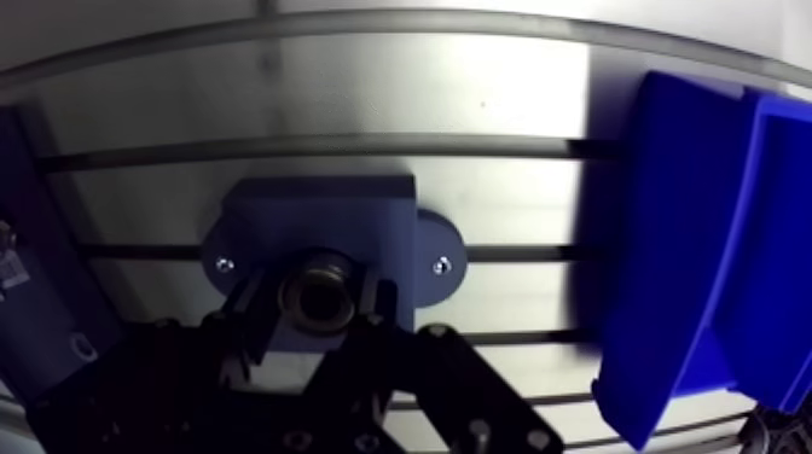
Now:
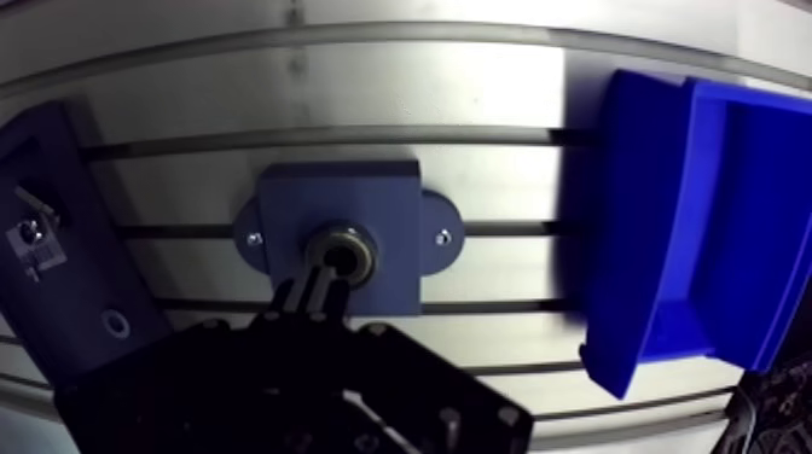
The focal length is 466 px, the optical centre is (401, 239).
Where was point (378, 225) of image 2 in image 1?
[365, 254]
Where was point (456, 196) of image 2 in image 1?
[457, 217]
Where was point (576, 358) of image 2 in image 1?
[587, 390]
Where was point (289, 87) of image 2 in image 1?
[260, 88]
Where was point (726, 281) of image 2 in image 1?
[755, 311]
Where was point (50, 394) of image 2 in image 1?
[23, 411]
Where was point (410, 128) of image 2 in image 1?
[404, 137]
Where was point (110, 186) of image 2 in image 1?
[69, 200]
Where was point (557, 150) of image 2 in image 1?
[577, 164]
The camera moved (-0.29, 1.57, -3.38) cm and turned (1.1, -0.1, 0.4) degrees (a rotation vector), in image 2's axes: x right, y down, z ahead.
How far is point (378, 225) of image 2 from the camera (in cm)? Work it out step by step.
In image 1: (365, 254)
Lens distortion: small
With the camera's turn undone = (365, 254) rotated by (-1.1, 0.1, -0.4) degrees = (366, 263)
Shift in y = 263 - 225 = 38 px
Pixels from centre = 263 - 239 = 24 px
Depth = (focal length · move down - pixels from centre · move ahead) / shift = (466 · 1.57 - 24 · (-3.38)) / 38 = (731.62 - (-81.12)) / 38 = 812.74 / 38 = 21.4 cm
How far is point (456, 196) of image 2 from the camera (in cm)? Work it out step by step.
In image 1: (457, 217)
Lens distortion: small
With the camera's turn undone = (457, 217) rotated by (-1.1, 0.1, -0.4) degrees = (458, 226)
Shift in y = 226 - 196 = 30 px
Pixels from centre = 226 - 239 = -13 px
Depth = (focal length · move down - pixels from centre · move ahead) / shift = (466 · 1.57 - (-13) · (-3.38)) / 30 = (731.62 - 43.94) / 30 = 687.68 / 30 = 22.9 cm
